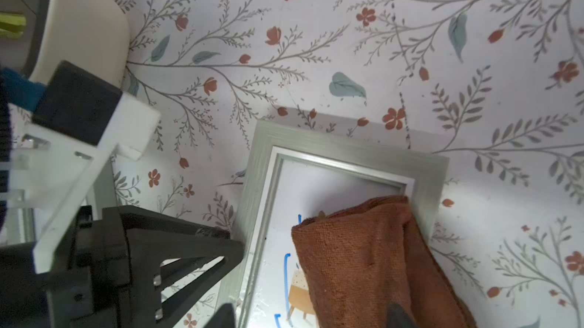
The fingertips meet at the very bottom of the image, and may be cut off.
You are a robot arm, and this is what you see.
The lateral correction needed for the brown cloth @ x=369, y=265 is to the right.
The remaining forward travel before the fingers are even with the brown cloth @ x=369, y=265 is 6 cm.
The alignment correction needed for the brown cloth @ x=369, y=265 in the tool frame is 4 cm right and 3 cm down.
